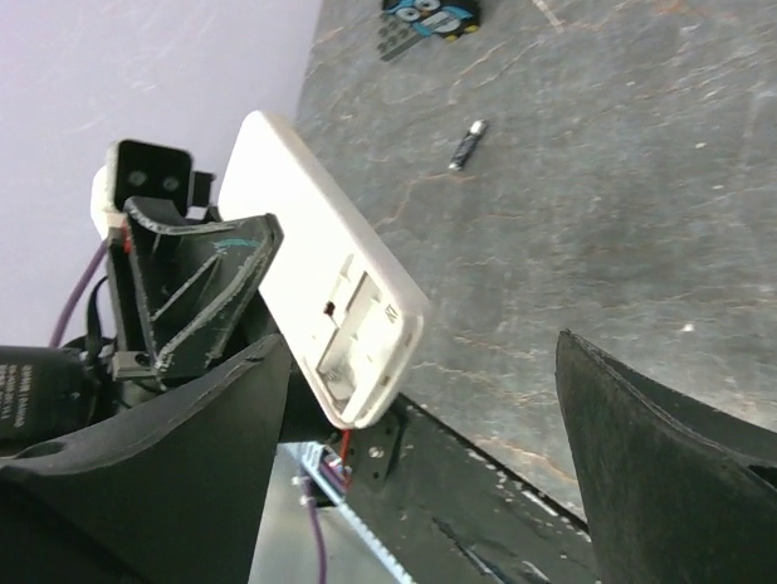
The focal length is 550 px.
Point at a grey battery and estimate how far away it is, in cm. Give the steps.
Pixel: (478, 127)
Edges: (452, 171), (482, 120)
Span in the image = sqrt((482 - 452)^2 + (171 - 120)^2) = 59 px
Actual span ≈ 4.4 cm
Depth = focal length * actual span / span in the image = 550 * 4.4 / 59 = 41.0 cm
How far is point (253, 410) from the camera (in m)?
0.12
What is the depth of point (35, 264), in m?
0.60
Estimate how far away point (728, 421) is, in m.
0.09
